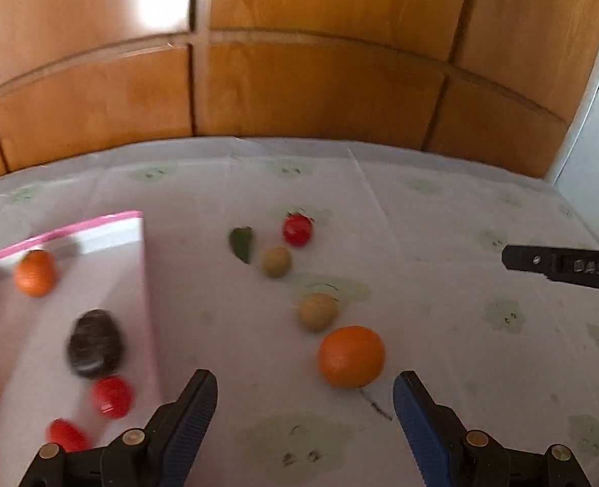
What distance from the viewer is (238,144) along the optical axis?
16.66 inches

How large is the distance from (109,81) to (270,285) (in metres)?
0.396

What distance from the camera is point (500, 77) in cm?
42.1

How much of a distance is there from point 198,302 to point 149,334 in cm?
6.2

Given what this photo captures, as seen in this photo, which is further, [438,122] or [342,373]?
[438,122]

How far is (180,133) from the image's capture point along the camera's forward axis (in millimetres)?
442

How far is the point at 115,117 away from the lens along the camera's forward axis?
394 millimetres

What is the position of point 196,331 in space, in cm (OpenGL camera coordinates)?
(-7.2, -6.0, -20.4)

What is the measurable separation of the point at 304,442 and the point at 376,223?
0.231 metres

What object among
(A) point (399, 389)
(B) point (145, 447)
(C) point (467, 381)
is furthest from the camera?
(C) point (467, 381)

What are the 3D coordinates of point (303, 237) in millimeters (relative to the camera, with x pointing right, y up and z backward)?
(3, 5, -276)

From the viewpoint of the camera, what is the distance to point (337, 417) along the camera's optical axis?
0.561ft

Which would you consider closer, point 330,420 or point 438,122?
point 330,420

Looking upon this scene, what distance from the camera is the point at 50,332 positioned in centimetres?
17.6

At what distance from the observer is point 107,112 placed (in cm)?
38.5

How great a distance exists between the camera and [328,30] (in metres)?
0.368

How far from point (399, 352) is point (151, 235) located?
0.237 m

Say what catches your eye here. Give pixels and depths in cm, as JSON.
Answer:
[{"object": "pink-rimmed tray", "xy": [144, 292], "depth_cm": 18.5}, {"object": "red tomato", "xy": [298, 230], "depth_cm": 27.4}, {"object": "green leaf", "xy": [242, 242], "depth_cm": 26.6}]
